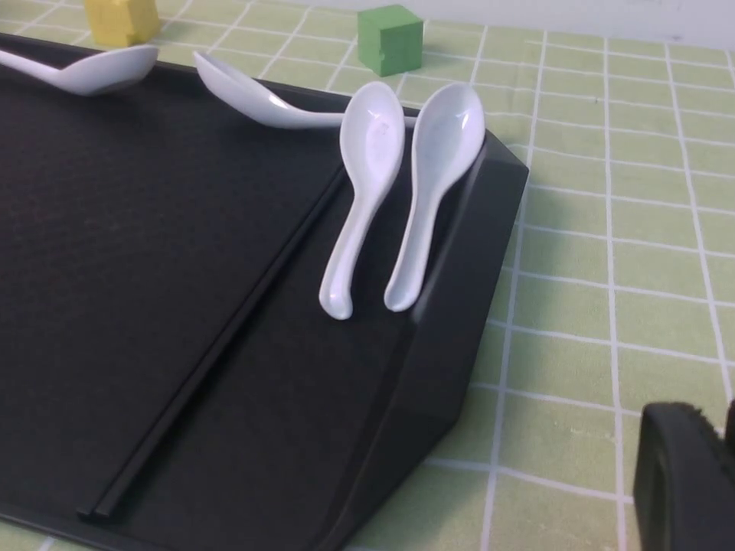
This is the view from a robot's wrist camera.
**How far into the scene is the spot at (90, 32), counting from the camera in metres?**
around 0.544 m

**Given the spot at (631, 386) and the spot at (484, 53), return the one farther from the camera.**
the spot at (484, 53)

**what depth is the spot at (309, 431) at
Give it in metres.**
around 0.271 m

